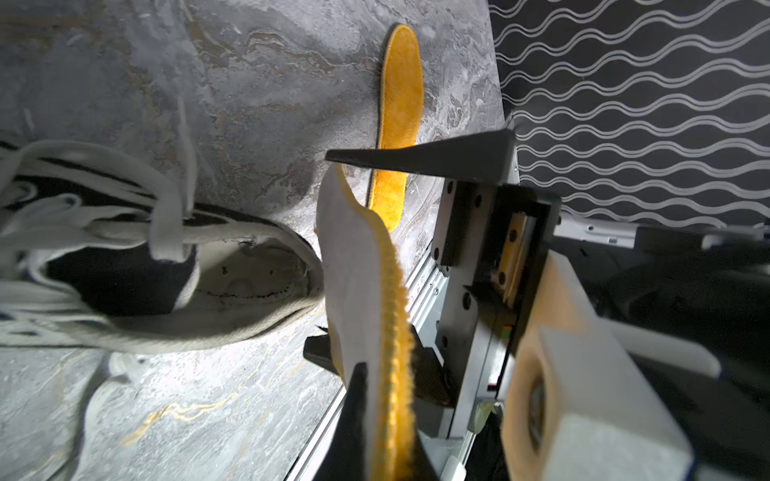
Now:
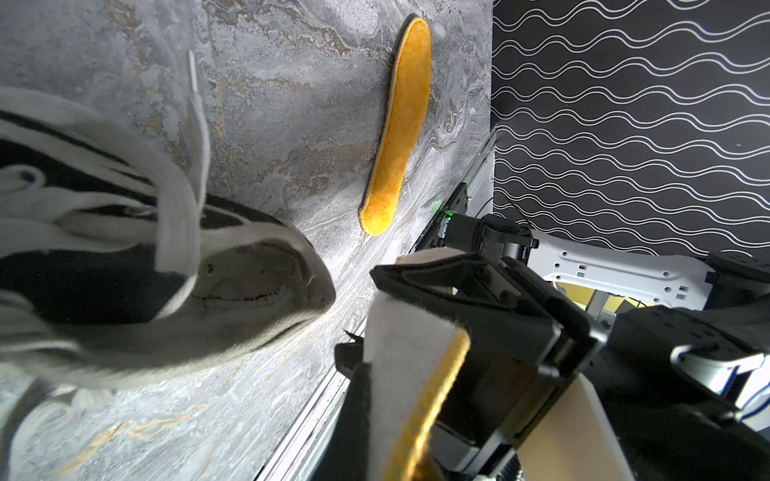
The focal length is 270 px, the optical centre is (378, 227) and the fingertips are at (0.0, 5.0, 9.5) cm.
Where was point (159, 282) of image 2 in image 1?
[171, 276]
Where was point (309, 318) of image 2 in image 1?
[306, 306]
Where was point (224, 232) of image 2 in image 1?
[209, 228]
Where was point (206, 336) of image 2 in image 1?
[222, 325]
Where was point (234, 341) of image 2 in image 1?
[240, 326]
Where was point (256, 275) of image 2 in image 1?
[266, 275]
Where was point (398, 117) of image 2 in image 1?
[393, 120]
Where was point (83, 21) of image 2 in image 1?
[111, 87]
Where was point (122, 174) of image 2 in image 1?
[135, 193]
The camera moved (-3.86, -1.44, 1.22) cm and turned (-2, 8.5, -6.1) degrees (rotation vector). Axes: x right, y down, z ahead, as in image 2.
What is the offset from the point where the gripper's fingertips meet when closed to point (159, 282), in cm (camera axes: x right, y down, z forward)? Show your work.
Match in image 1: (171, 276)
Lens distortion: small
With the camera's turn undone = (171, 276) rotated by (2, -8.5, 6.1) degrees = (96, 245)
Shift in x = 96 - 159 = -63 px
Pixels from centre = 96 - 378 = -282 px
Depth = (focal length · move right - pixels from centre · move ahead) / shift = (270 · (-3.86) - (-282) · 1.22) / (-63) = (-1042.2 - (-344.04)) / (-63) = -698.16 / (-63) = 11.1 cm
Right of the camera ≈ -9.1 cm
Down from the camera ≈ 2.1 cm
From the fingertips = (right, down, depth) - fingertips = (-9.1, 2.1, 11.1) - (0.0, 5.0, 9.5) = (-9.1, -2.9, 1.6) cm
Would the fingertips close on that exact spot? no
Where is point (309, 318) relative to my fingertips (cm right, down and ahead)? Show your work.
Match in image 1: (306, 306)
Lens distortion: small
With the camera's turn undone = (306, 306) rotated by (2, -8.5, 6.1) degrees = (254, 289)
Shift in x = 254 - 309 = -55 px
Pixels from centre = 254 - 378 = -124 px
Depth = (focal length · move right - pixels from centre · move ahead) / shift = (270 · (-3.86) - (-124) · 1.22) / (-55) = (-1042.2 - (-151.28)) / (-55) = -890.92 / (-55) = 16.2 cm
Right of the camera ≈ -4.2 cm
Down from the camera ≈ 5.1 cm
From the fingertips = (right, down, depth) - fingertips = (-4.2, 5.1, 16.2) - (0.0, 5.0, 9.5) = (-4.2, 0.1, 6.7) cm
Would the fingertips close on that exact spot? no
